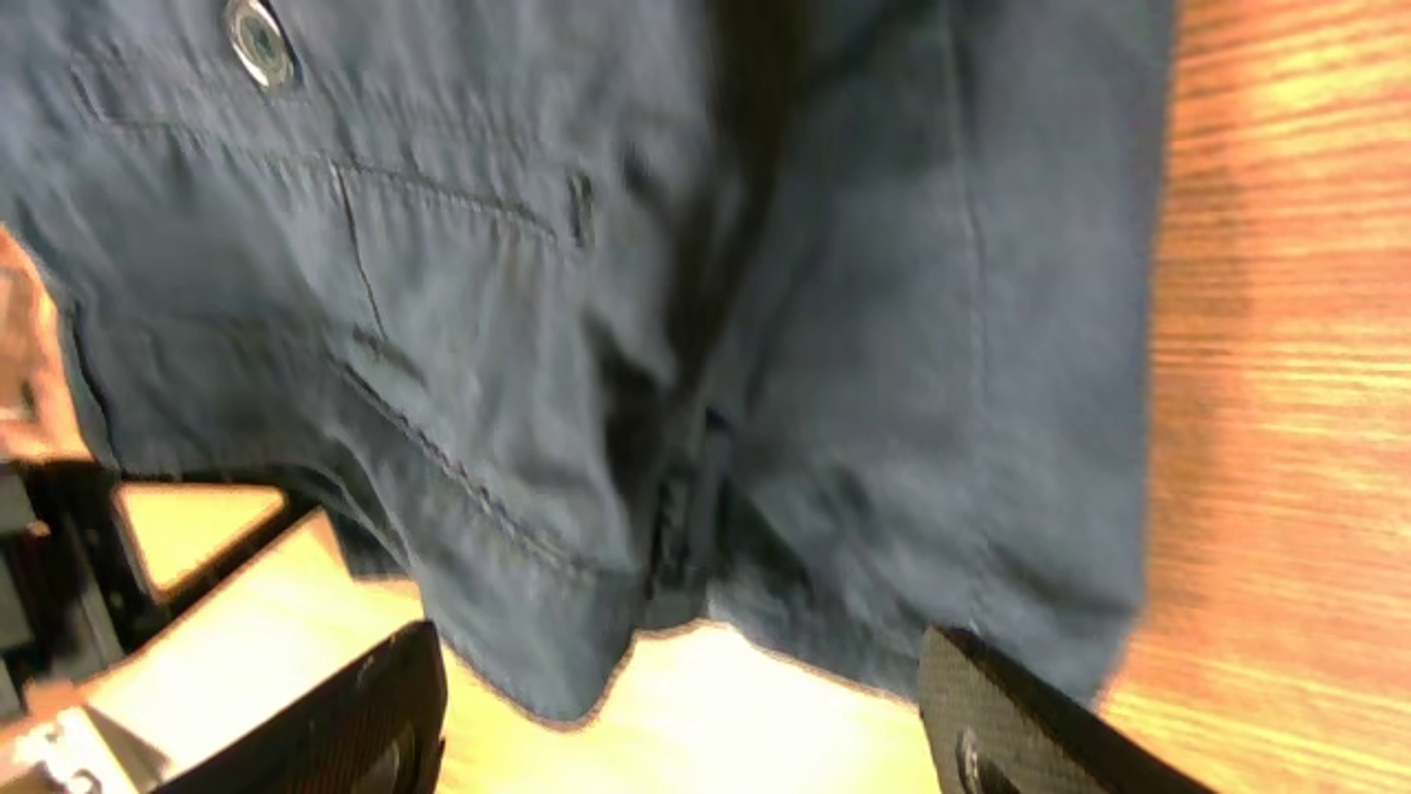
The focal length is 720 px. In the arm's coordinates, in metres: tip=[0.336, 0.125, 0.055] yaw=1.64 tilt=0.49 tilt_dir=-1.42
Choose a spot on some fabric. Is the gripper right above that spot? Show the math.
Fabric: at (781, 338)
Going straight down, the gripper lands at: (845, 448)
Error right in the image ≈ -0.016 m
Error up in the image ≈ 0.020 m
Image right, in the arm's axes = (cos(yaw), sin(yaw)) = (cos(1.64), sin(1.64)) = (-0.069, 0.998)
Image up, in the arm's axes = (-sin(yaw), cos(yaw)) = (-0.998, -0.069)
Move = error right × image right + error up × image up = -0.016 × (-0.069, 0.998) + 0.020 × (-0.998, -0.069) = (-0.019, -0.017) m
New position = tip + move = (0.336, 0.125) + (-0.019, -0.017) = (0.317, 0.108) m
Length of the move = √((-0.019)² + (-0.017)²) = 0.025 m
Lined up (within 0.02 m)? 0.025 ≥ 0.02, so no
